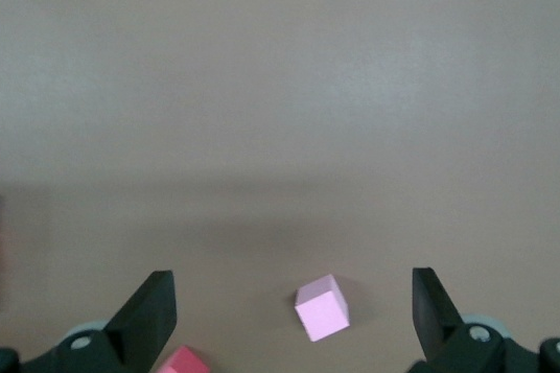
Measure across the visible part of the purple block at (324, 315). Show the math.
True span ≈ 7.9 cm
Endpoints: (310, 283), (333, 333)
Apparent span = √((333 − 310)² + (333 − 283)²) = 55 px
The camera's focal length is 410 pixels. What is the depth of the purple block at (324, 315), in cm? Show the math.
Depth = focal length × true span / apparent span = 410 × 7.9 / 55 = 58.9 cm
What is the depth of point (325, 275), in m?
0.65
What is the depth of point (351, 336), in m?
0.65
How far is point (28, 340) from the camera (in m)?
0.66
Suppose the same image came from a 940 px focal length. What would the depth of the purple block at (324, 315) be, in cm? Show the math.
Depth = focal length × true span / apparent span = 940 × 7.9 / 55 = 135.0 cm
